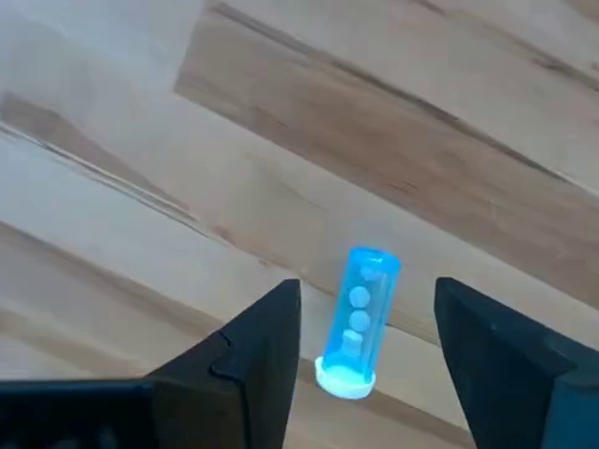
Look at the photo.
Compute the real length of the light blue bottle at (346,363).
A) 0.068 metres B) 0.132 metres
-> A
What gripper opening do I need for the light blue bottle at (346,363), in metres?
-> 0.022 metres.
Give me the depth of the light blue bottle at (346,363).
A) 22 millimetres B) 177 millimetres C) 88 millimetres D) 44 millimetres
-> B
